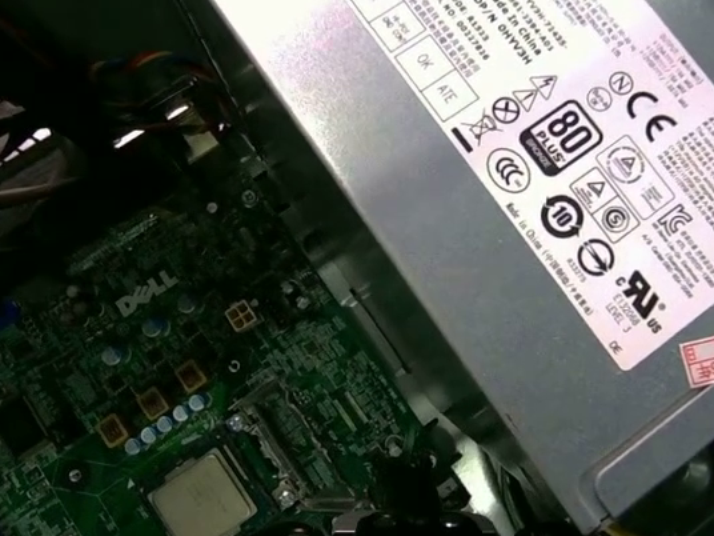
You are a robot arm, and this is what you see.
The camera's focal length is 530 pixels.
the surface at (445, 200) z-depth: 0.083 metres
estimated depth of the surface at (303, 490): 0.210 metres
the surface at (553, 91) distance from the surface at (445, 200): 0.026 metres
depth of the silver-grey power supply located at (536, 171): 0.083 metres
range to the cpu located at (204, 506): 0.205 metres
